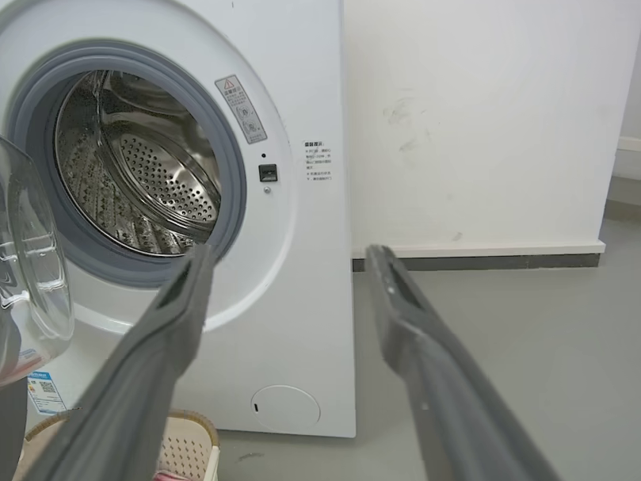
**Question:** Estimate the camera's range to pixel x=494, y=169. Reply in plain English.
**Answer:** 1.043 meters or so.

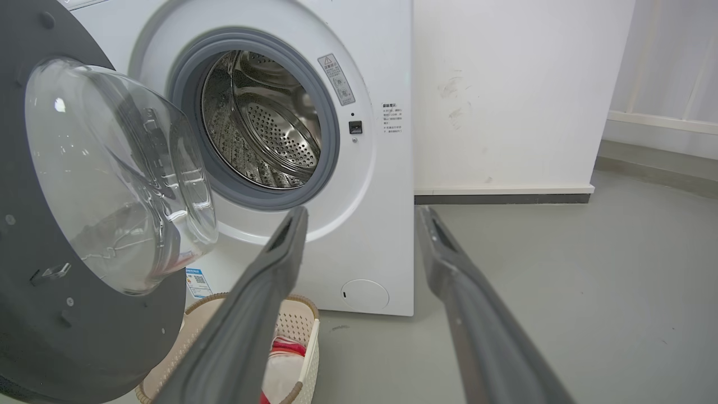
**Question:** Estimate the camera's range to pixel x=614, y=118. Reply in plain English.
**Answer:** 1.257 meters or so.

